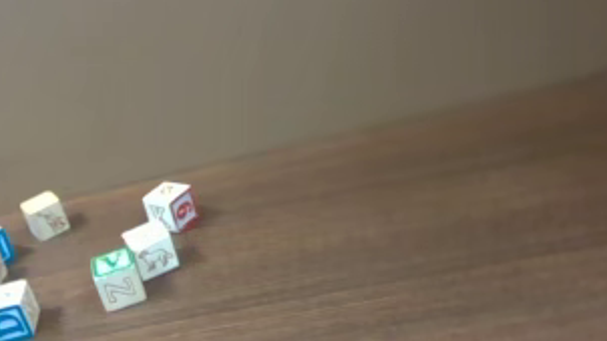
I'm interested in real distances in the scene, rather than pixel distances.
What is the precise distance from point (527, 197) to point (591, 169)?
5.6 centimetres

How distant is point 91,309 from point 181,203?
117 millimetres

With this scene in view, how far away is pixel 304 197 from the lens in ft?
1.763

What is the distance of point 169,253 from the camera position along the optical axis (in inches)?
18.39

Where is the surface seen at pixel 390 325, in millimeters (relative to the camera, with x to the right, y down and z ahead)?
(48, 89, 382)

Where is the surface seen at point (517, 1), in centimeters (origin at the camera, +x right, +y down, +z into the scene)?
(18.4, -14.9, 61.4)

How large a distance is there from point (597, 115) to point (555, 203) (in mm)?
147

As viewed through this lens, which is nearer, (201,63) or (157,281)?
(157,281)

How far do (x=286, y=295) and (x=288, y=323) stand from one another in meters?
0.028

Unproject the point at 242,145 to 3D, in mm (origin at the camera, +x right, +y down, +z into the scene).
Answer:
(-61, -24, 632)

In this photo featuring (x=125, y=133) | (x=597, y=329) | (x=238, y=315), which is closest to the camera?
(x=597, y=329)

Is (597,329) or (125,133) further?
(125,133)

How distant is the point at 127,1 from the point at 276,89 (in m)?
0.157

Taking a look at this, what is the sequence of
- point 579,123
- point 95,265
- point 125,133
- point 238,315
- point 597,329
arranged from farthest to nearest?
point 125,133 → point 579,123 → point 95,265 → point 238,315 → point 597,329

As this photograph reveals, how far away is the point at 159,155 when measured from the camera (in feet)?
2.043

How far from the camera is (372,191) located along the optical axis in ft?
1.734

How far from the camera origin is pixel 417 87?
635mm

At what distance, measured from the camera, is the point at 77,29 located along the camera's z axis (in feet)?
1.835

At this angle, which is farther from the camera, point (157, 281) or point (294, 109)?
point (294, 109)

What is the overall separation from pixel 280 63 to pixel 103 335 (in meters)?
0.301

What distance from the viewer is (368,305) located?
40.1 cm

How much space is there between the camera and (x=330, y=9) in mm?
590

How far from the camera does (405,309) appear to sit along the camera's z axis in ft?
1.291
